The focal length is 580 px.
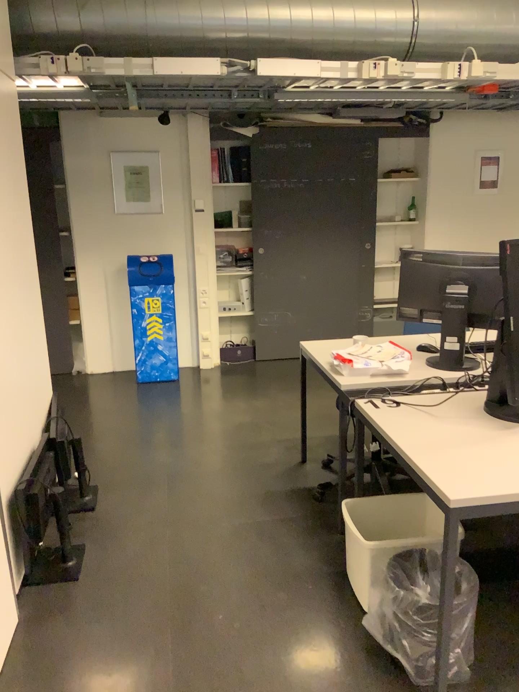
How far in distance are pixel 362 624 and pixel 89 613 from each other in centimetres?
102

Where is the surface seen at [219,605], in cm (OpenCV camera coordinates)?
(-15, 103, 221)

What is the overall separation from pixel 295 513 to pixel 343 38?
8.37ft

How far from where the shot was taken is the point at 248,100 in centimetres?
335

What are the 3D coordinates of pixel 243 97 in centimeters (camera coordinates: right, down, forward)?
(-9, -138, 329)

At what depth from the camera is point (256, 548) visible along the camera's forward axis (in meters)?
2.56

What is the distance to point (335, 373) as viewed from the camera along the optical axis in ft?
8.61

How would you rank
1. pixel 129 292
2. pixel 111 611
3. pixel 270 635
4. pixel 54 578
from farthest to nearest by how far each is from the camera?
pixel 129 292, pixel 54 578, pixel 111 611, pixel 270 635

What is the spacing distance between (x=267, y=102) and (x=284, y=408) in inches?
84.0

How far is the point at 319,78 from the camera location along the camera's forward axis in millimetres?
3096

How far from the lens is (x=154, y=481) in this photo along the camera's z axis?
3.21 metres

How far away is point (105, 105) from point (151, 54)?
563 mm

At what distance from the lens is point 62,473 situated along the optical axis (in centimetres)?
269

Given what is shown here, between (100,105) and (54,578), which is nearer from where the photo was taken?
(54,578)

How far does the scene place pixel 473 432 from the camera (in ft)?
6.46

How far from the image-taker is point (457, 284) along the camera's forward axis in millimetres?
2691

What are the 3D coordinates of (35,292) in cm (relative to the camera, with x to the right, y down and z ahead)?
(-103, -21, 264)

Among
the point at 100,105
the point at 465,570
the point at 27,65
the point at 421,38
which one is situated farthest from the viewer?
the point at 100,105

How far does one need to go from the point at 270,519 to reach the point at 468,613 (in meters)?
1.24

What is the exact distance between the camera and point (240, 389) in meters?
4.84

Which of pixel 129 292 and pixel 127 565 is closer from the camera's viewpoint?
pixel 127 565

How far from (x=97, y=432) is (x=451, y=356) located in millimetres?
2384

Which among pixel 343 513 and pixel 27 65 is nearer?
pixel 343 513
